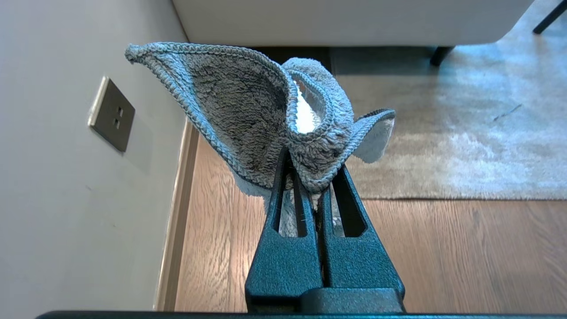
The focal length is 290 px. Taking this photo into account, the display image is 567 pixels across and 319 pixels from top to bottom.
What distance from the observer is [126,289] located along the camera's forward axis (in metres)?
0.494

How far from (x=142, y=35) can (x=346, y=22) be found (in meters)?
0.465

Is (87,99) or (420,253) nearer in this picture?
(87,99)

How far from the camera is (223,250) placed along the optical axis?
704mm

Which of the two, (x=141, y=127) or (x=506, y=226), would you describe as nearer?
(x=141, y=127)

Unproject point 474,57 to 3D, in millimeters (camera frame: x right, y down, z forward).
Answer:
(623, -350, 938)

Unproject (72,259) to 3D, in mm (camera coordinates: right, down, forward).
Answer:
(-265, 120, 361)

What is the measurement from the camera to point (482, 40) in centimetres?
75.6

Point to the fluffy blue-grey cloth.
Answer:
(248, 102)

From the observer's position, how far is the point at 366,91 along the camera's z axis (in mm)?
884

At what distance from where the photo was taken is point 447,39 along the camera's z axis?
0.756m

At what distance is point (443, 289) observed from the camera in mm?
669

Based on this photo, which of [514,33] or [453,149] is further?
[514,33]

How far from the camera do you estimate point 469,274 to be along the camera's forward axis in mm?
681

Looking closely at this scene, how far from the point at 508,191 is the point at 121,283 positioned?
912 millimetres

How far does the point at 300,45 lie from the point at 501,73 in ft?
2.170

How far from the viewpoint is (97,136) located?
40.4 centimetres

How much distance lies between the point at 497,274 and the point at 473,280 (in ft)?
0.197
